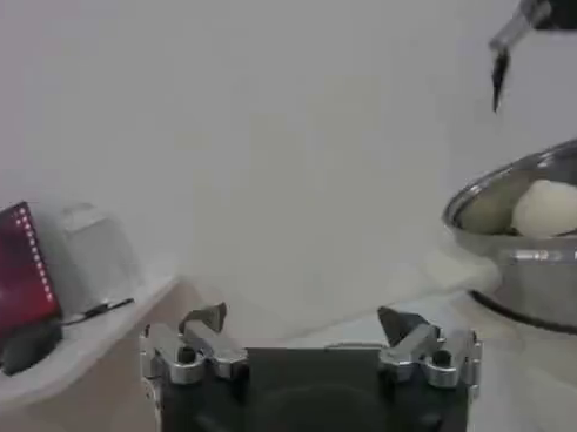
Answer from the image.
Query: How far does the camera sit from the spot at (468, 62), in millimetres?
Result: 619 millimetres
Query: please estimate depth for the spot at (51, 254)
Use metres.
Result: 0.842 metres
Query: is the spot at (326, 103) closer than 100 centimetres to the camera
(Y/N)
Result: Y
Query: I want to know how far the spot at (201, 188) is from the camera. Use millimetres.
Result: 755 millimetres
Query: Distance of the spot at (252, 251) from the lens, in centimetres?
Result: 76.8 centimetres
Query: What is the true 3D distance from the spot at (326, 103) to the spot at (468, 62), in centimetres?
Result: 23.4 centimetres
